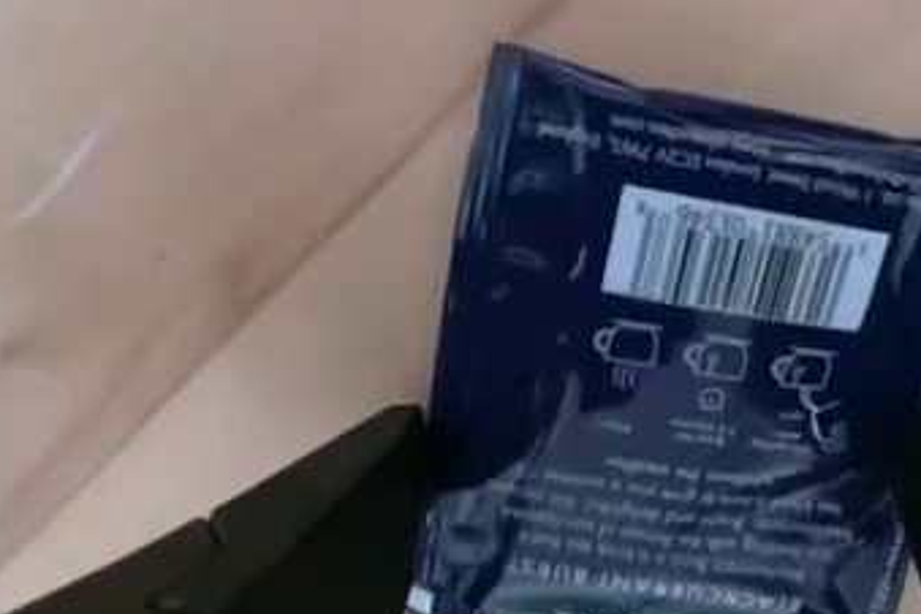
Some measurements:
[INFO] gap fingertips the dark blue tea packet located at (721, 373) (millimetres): 18
